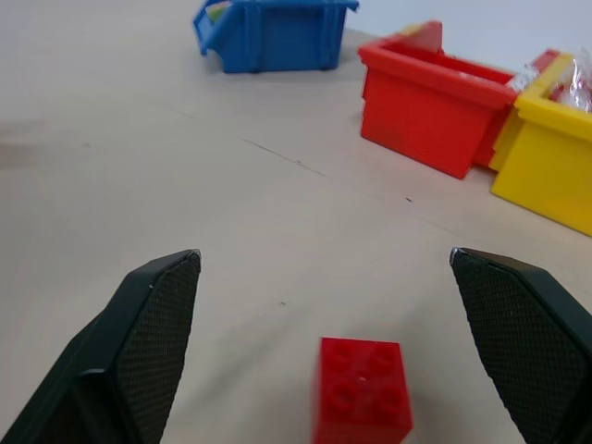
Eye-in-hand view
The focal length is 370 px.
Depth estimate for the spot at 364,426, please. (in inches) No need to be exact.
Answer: 4 in from the camera.
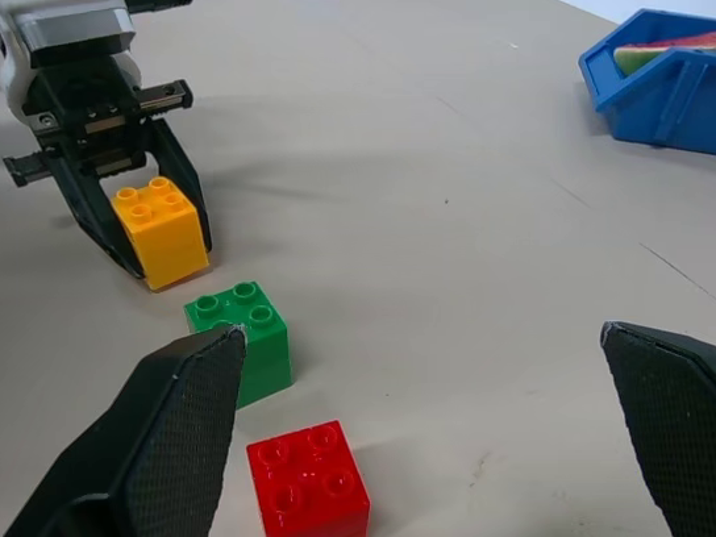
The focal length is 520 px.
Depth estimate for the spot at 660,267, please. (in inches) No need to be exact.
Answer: 11 in from the camera.
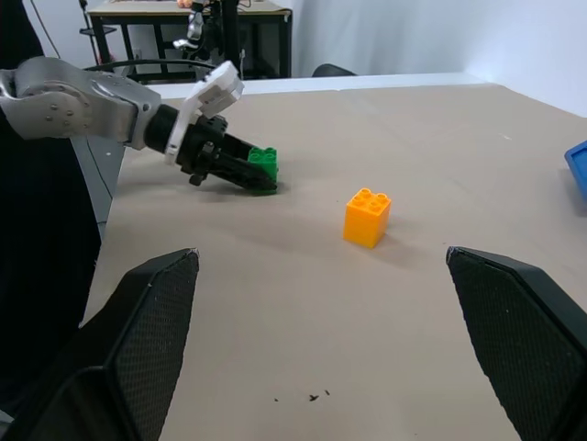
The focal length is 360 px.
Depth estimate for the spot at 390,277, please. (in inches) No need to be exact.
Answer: 11 in from the camera.
